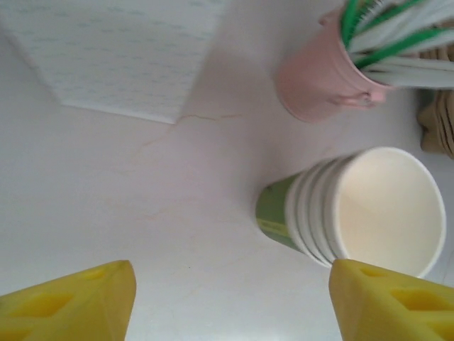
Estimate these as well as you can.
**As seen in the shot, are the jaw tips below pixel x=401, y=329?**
No

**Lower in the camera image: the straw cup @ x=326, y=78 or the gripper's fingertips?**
The gripper's fingertips

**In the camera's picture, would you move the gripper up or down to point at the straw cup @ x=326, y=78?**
Up

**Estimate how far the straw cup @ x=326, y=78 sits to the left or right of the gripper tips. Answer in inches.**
Right by 3.6 in

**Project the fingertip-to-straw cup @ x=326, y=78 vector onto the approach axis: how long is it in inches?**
8.3 in

